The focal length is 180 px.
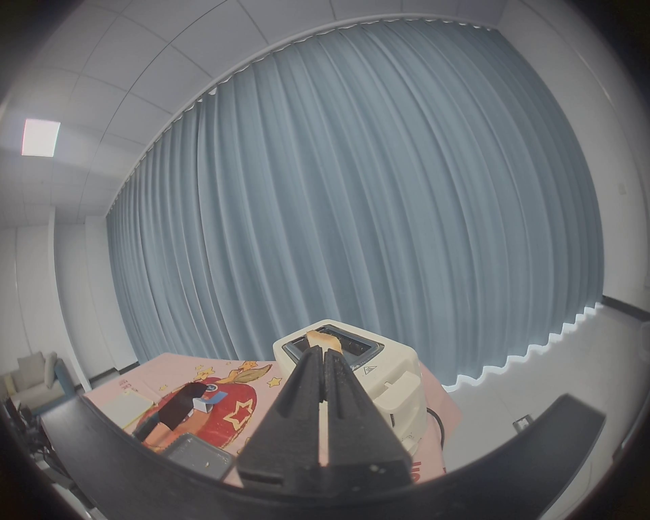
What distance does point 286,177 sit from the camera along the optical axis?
95.8cm

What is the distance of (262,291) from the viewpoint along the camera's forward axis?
110.2 cm

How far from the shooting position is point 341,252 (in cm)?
93.5

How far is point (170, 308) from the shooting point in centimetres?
135.8

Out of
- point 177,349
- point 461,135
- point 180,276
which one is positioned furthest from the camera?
point 177,349

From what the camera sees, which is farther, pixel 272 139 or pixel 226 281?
pixel 226 281

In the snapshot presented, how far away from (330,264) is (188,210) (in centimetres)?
121.4

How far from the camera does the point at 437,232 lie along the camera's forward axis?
0.78 metres

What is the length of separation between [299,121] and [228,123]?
2.018 ft

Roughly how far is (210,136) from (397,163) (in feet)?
4.63

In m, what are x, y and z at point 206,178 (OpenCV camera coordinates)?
(-0.875, -0.602, 1.073)

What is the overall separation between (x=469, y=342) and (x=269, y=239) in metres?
1.35

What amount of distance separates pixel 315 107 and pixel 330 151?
0.36 m

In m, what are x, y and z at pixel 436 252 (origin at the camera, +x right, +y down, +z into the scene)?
(0.565, -0.040, 0.802)

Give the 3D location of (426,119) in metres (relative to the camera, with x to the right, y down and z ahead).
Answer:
(0.556, -0.779, 0.727)

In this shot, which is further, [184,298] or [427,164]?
[184,298]

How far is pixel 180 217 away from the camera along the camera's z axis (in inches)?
46.70

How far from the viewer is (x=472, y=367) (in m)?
0.81

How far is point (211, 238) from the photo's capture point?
1.08m

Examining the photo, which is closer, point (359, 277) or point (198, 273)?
point (359, 277)

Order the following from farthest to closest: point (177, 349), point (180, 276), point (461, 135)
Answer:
point (177, 349), point (180, 276), point (461, 135)

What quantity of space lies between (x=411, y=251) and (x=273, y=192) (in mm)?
821

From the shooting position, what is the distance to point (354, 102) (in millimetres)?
792
